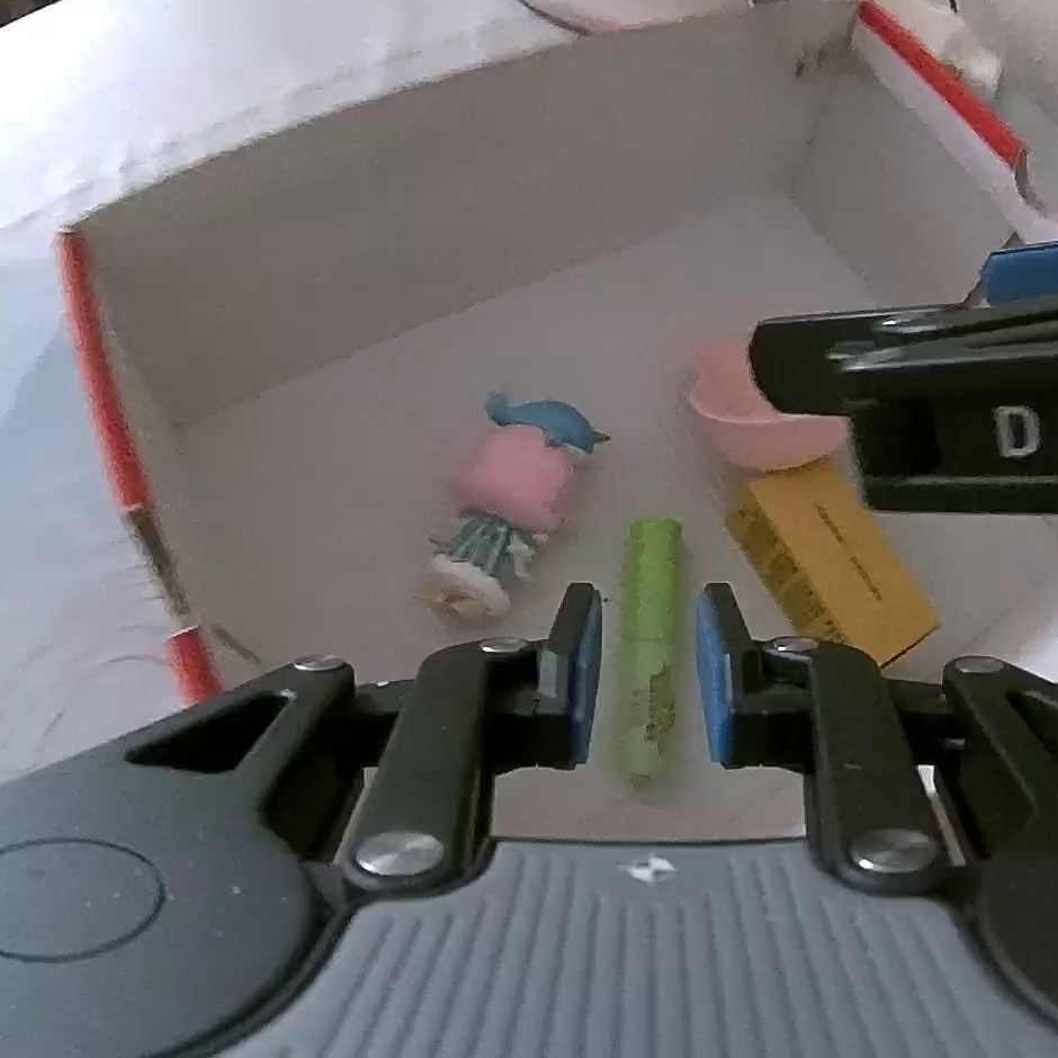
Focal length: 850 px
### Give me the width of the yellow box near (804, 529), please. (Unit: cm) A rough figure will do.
4 cm

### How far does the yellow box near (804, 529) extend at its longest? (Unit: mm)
67 mm

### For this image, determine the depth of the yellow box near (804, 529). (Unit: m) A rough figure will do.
0.25 m

